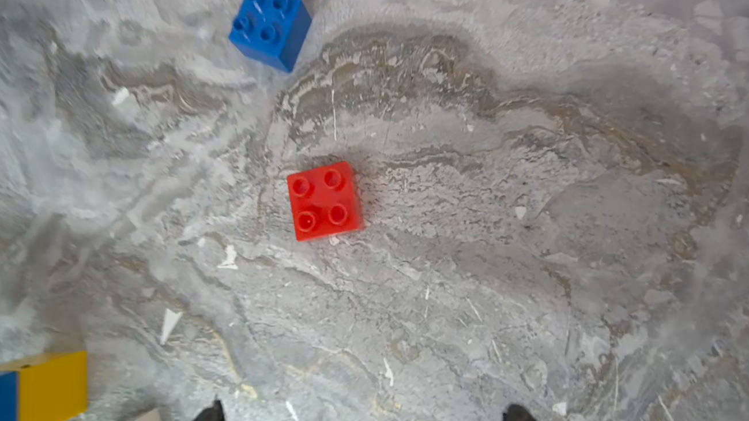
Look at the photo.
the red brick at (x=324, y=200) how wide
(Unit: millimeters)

34 mm

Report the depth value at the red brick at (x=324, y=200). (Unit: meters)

0.19 m

